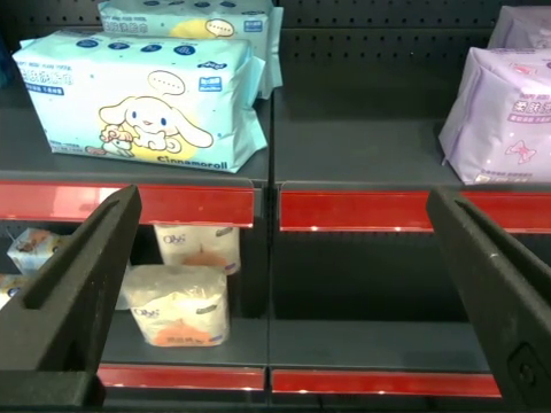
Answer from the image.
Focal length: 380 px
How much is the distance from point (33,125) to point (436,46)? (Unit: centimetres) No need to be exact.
Somewhere around 55 centimetres.

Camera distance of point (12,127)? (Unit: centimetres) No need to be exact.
42 centimetres.

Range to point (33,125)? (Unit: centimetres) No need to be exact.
Close to 43 centimetres.

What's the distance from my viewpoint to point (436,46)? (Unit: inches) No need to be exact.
22 inches.

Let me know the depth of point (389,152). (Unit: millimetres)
That's 409 millimetres.

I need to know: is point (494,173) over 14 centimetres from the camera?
yes

